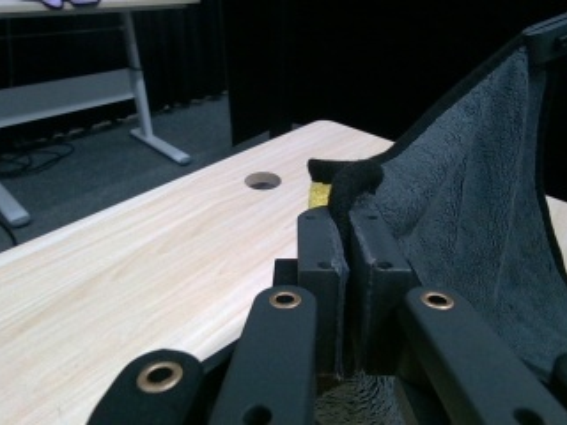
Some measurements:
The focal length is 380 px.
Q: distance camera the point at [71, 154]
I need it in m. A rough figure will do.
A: The depth is 2.03 meters.
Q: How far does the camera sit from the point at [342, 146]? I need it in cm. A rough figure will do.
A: The camera is 63 centimeters from the point at [342, 146].
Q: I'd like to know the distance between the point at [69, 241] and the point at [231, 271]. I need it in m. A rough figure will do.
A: 0.18 meters
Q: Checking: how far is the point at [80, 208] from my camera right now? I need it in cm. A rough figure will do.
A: Roughly 164 centimeters.
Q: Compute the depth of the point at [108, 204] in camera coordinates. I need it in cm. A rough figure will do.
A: Roughly 167 centimeters.
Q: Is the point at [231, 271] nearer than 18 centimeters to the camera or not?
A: No
